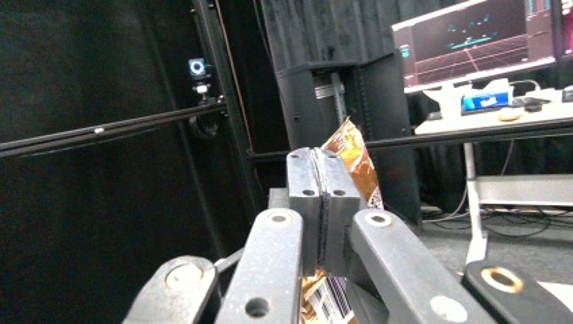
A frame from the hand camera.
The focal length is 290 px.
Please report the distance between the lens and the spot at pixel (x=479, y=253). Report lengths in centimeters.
143.4 cm.
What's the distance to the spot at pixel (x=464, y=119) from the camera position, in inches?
44.9 in.
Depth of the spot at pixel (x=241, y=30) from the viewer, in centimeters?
143.3 cm.
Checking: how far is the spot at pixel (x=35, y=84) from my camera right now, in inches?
38.5 in.
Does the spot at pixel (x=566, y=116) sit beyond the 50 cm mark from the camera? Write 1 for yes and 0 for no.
1
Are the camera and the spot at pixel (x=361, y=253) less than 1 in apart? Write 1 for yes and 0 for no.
0
